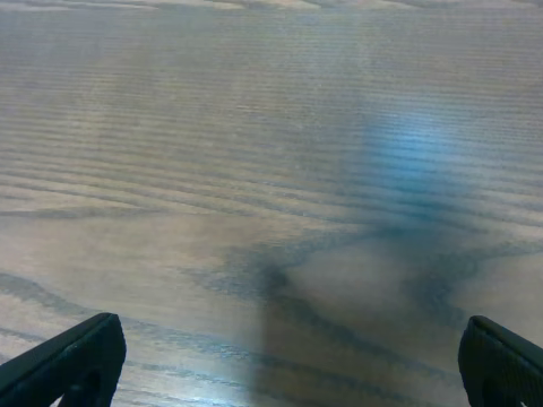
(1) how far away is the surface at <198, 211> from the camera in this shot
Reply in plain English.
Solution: 22.7 centimetres from the camera.
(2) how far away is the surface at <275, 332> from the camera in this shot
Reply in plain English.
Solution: 19.2 centimetres from the camera.
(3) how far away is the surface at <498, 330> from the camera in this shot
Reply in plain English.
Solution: 7.9 centimetres from the camera.
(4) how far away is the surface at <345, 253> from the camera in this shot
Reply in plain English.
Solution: 20.3 centimetres from the camera.
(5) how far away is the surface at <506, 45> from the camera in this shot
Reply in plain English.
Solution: 24.6 centimetres from the camera.
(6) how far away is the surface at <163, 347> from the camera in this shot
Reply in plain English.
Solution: 19.7 centimetres from the camera.
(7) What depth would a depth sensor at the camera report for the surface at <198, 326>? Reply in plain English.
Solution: About 19.9 centimetres from the camera.
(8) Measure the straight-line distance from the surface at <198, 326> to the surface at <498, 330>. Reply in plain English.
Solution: Roughly 15.4 centimetres in a straight line.
